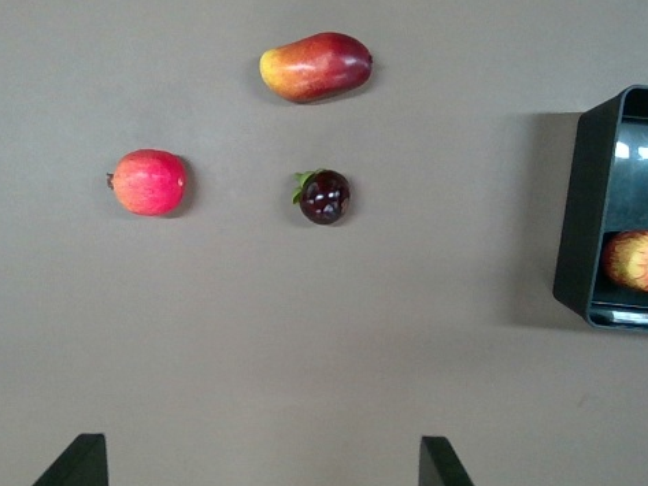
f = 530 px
Operator: please estimate depth for the surface at 350,196
Robot: I'd say 603 mm.
Operator: Along the viewing direction, how far away is the box? Answer "absent" if you can't see it.
Robot: Approximately 604 mm.
Operator: Distance from the mango-like fruit at 315,67 to the surface at 39,274? Answer "absent" if you can't see it.
Robot: Somewhere around 420 mm.
Operator: How long would a straight line from the surface at 77,277 to the surface at 159,51 be?
Robot: Estimated: 291 mm.
